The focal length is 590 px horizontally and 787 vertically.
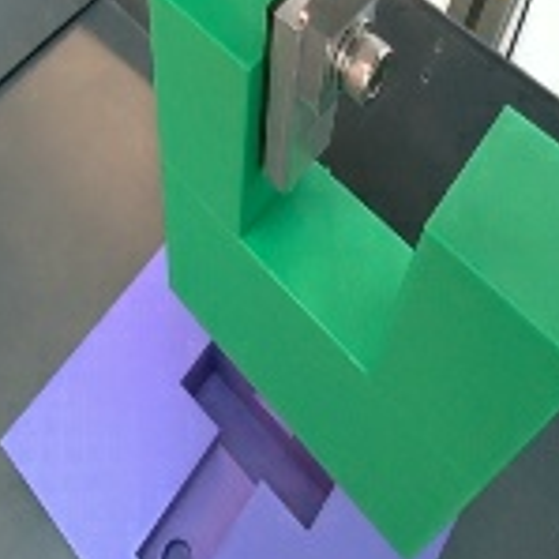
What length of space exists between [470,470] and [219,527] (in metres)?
0.261

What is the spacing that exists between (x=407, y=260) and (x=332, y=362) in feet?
0.093

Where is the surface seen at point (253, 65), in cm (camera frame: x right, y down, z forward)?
(-0.5, -3.3, 11.7)

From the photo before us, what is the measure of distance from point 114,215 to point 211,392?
0.146m

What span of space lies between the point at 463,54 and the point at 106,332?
0.876 ft

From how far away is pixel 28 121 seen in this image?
505mm

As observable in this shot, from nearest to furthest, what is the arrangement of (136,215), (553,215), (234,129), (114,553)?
(553,215)
(234,129)
(114,553)
(136,215)

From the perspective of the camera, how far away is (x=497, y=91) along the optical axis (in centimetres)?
37.7

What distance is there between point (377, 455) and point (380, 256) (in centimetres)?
4.0

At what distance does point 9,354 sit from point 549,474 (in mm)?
398

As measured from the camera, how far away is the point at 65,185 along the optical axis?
0.484 metres

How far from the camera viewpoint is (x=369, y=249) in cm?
15.8

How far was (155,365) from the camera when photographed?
1.251ft

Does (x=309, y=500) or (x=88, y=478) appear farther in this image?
(x=309, y=500)

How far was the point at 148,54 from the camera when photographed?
549mm

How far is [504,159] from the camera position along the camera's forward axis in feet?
0.370

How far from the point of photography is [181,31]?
4.91 inches

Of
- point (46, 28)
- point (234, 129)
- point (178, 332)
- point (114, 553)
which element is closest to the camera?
point (234, 129)

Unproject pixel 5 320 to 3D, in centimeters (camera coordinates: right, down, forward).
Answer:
(-21.2, 2.5, 43.5)

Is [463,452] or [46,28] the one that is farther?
[46,28]

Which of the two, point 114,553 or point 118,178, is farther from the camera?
point 118,178

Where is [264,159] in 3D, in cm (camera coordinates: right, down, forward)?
(-0.4, -2.2, 14.2)

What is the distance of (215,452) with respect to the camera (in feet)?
1.266
